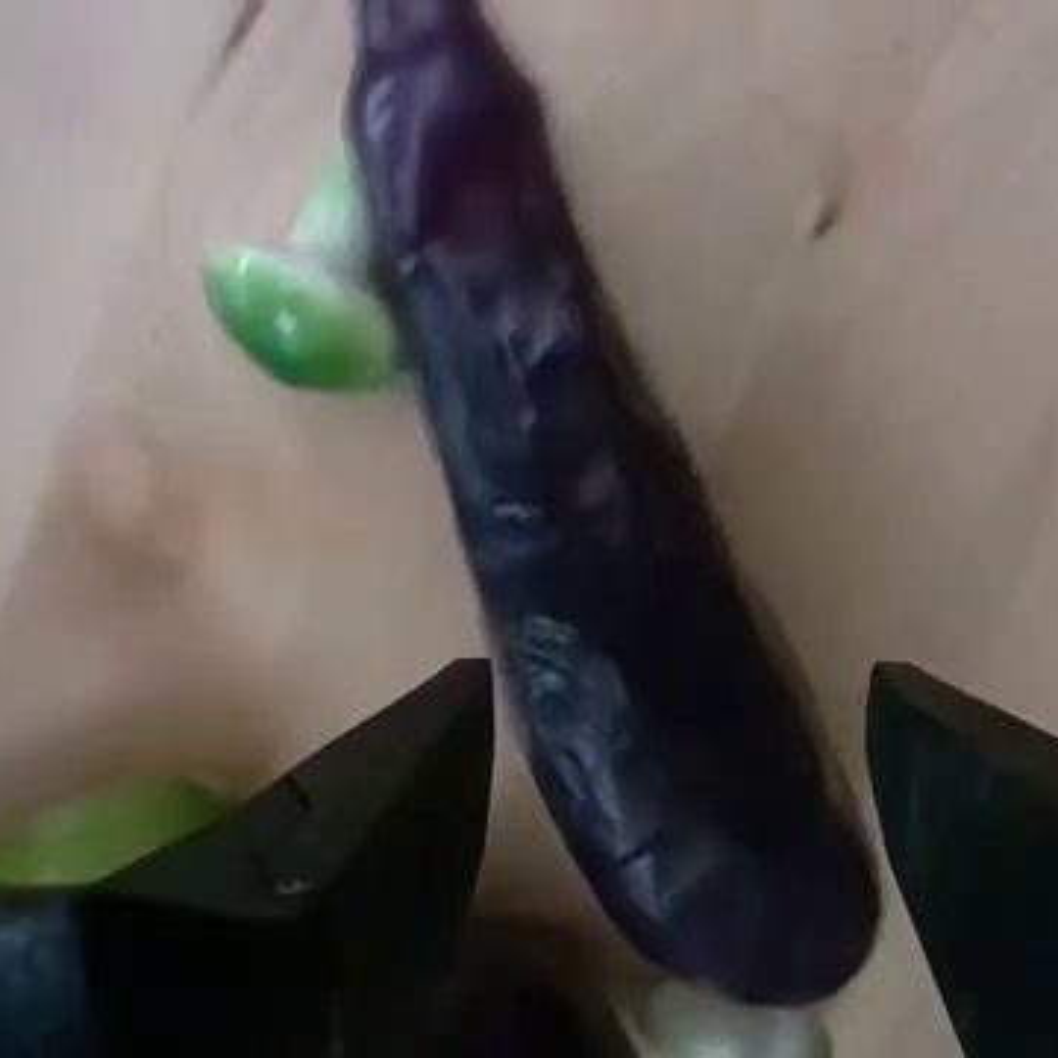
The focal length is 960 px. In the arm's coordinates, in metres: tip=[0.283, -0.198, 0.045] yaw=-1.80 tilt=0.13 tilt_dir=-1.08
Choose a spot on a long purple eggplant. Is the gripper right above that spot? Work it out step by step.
Long purple eggplant: at (586, 589)
Spot straight below the gripper: (631, 654)
Gap right in the picture ~ -0.006 m
Gap up in the picture ~ 0.009 m
Picture right, in the arm's axes = (cos(yaw), sin(yaw)) = (cos(-1.80), sin(-1.80)) = (-0.227, -0.974)
Picture up, in the arm's axes = (-sin(yaw), cos(yaw)) = (0.974, -0.227)
Move = gap right * picture right + gap up * picture up = -0.006 * (-0.227, -0.974) + 0.009 * (0.974, -0.227) = (0.010, 0.004) m
New position = tip + move = (0.283, -0.198) + (0.010, 0.004) = (0.293, -0.194) m
Distance to move = sqrt(0.010**2 + 0.004**2) = 0.011 m
Lined up (within 0.02 m)? 0.011 < 0.02, so yes
